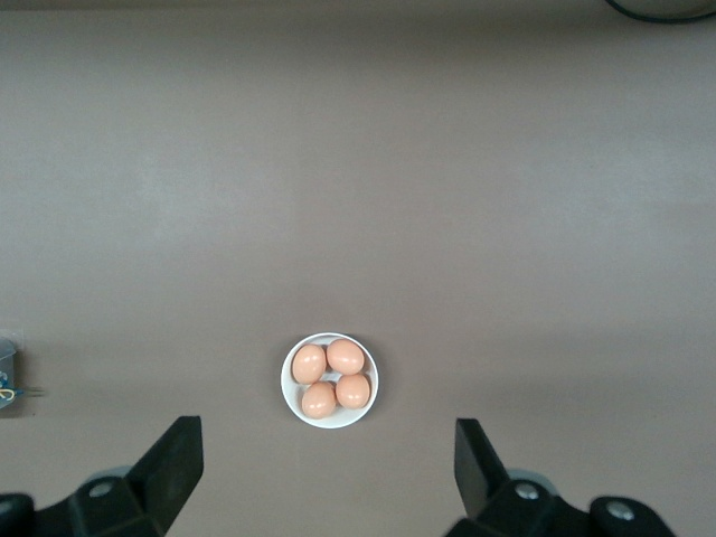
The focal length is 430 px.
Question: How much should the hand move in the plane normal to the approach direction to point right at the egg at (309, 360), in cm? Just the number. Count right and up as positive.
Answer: [-4.8, -9.0]

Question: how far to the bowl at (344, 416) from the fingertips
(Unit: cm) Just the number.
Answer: 39.0

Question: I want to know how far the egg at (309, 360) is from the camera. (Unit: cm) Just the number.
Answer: 52.2

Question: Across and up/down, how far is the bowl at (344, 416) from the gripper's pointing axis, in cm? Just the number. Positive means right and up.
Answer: [-0.7, -16.3]

